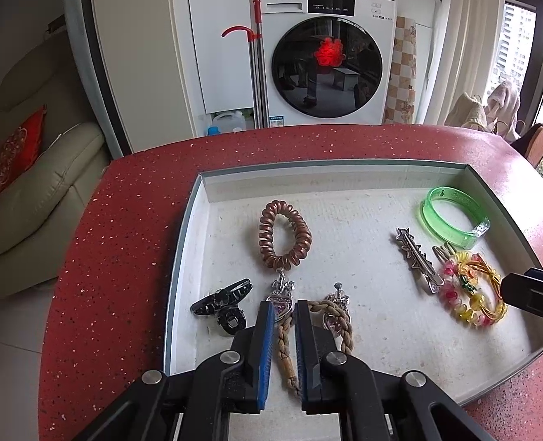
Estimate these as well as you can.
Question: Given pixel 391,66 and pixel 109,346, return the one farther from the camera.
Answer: Pixel 391,66

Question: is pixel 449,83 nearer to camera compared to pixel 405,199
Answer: No

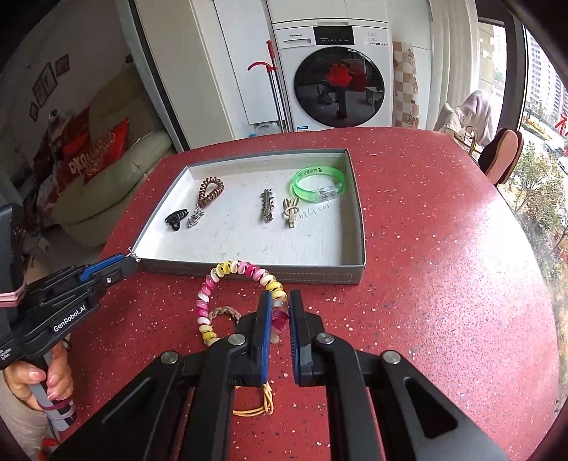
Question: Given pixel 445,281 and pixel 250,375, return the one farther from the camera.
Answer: Pixel 445,281

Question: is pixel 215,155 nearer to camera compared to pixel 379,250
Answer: No

